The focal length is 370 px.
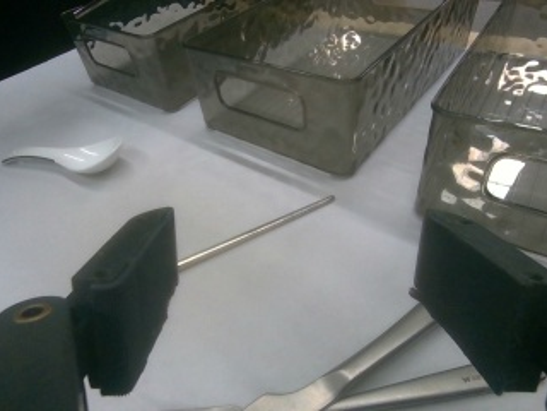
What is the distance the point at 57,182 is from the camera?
305mm

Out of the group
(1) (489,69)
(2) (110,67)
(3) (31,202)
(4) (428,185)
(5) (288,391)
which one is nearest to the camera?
(5) (288,391)

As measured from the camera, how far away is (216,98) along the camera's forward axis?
0.991 ft

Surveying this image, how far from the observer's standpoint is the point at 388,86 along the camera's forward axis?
261 millimetres

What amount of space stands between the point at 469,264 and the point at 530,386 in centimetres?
2.4

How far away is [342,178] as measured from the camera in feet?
0.896

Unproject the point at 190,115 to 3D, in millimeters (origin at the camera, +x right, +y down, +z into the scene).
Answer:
(-81, -88, 360)

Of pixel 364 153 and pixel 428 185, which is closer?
pixel 428 185

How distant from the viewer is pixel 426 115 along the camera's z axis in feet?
1.048

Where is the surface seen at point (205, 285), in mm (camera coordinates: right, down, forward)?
(-40, 47, 218)

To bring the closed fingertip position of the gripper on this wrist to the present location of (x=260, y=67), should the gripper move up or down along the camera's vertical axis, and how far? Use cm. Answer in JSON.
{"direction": "up", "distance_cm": 9.9}

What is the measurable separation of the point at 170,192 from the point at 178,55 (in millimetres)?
145

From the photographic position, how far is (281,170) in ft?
0.939

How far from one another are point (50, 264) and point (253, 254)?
0.137 meters

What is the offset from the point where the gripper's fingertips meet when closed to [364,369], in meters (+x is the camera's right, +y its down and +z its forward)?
(0.036, 0.068, 0.058)

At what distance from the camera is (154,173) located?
30.0cm

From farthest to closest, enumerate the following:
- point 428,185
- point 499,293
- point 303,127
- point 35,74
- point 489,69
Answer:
point 35,74 → point 489,69 → point 303,127 → point 428,185 → point 499,293

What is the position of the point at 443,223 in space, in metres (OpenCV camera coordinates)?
(0.040, 0.004, 0.089)

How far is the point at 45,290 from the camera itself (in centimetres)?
22.7

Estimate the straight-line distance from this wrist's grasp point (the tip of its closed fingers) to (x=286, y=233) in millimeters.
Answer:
129

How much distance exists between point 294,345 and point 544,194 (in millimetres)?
188

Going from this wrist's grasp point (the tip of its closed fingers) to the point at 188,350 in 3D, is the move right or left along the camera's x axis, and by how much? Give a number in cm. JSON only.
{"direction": "left", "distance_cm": 4.9}

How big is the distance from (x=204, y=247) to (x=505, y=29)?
0.337 m

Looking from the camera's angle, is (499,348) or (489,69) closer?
(499,348)

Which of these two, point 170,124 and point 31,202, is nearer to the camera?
point 31,202

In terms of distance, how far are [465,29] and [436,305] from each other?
14.86 inches

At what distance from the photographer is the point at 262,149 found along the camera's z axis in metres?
0.307
